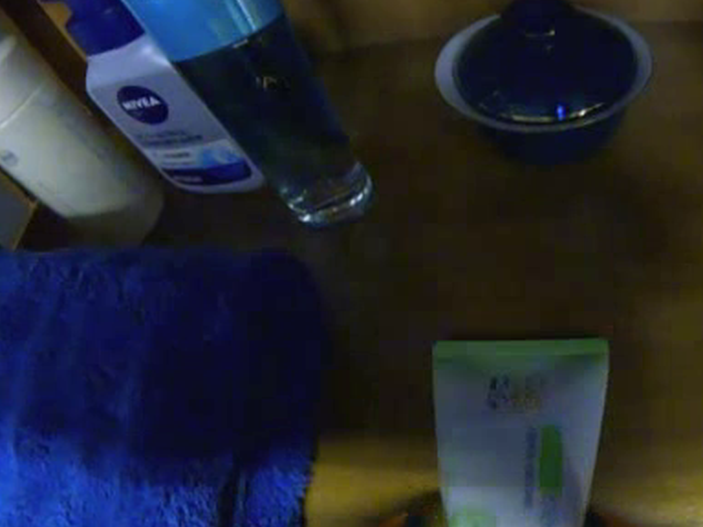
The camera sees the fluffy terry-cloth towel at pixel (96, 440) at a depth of 15.1 cm.
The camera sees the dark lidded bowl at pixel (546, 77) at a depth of 17.8 cm.
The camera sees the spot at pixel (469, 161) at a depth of 24.1 cm.
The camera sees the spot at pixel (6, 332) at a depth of 18.0 cm.
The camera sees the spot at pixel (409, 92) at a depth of 28.0 cm.
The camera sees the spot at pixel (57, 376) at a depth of 16.6 cm.
